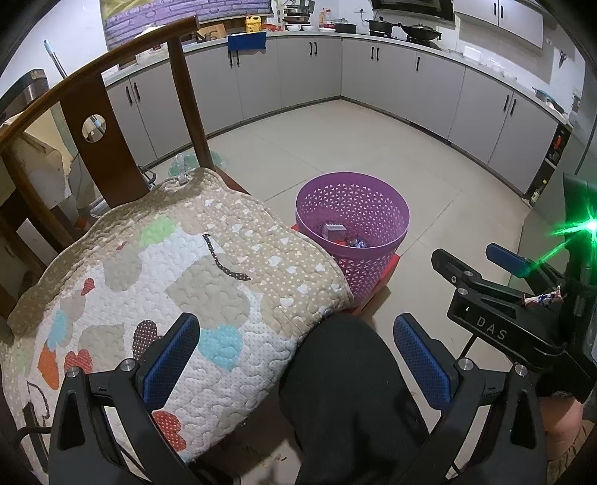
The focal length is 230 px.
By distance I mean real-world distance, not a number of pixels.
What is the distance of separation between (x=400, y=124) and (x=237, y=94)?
1.365 m

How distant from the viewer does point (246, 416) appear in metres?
0.220

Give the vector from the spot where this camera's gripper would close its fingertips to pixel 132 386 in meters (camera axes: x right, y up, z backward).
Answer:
(-0.055, -0.011, 0.079)

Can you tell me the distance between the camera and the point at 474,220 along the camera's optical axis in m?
0.931

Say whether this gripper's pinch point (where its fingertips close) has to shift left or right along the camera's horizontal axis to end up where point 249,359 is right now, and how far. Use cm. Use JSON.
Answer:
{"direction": "left", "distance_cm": 5.3}

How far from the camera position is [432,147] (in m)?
1.388

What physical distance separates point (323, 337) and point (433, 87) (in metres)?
1.927

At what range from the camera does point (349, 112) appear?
1769 mm

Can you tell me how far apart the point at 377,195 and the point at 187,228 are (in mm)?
377

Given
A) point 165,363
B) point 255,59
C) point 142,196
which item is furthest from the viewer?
point 255,59

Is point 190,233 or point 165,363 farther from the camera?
point 190,233

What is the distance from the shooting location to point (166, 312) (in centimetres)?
26.4

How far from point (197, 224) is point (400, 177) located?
1126mm

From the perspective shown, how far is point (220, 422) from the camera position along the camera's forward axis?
7.85 inches

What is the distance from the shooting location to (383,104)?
169.0 cm

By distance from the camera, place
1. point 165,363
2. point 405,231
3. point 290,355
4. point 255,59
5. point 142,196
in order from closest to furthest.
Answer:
point 165,363 → point 290,355 → point 405,231 → point 142,196 → point 255,59

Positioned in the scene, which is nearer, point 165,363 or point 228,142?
point 165,363

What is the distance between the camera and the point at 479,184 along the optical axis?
112.9cm

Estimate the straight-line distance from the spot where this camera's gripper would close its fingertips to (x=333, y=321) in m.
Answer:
0.150

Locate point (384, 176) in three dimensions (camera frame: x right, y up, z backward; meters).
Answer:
(0.474, 0.389, -1.141)

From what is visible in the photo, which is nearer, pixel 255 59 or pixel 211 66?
pixel 211 66

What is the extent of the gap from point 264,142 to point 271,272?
1.349m

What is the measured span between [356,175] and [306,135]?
3.863 feet

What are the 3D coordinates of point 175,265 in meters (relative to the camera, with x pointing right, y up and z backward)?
(-0.184, -0.026, -0.311)

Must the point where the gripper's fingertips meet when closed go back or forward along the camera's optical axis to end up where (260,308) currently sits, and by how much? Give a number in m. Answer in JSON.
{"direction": "forward", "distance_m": 0.131}

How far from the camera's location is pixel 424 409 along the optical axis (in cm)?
50.3

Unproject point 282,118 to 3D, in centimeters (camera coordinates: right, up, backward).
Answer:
(-12.1, 106.1, -166.8)
